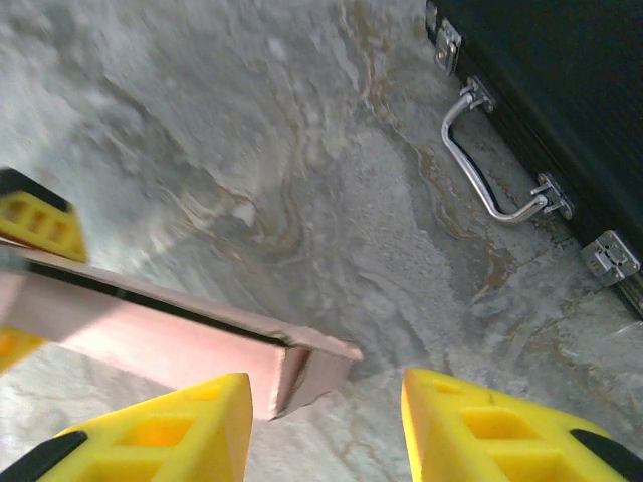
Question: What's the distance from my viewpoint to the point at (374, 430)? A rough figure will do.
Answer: 252 mm

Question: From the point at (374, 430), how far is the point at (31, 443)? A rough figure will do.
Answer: 257 mm

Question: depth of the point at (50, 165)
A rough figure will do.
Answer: 388 mm

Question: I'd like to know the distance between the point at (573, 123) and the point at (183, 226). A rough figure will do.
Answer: 293 mm

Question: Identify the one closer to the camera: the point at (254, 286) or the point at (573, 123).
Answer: the point at (573, 123)

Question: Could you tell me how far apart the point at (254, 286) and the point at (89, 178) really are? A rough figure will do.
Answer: 207 mm

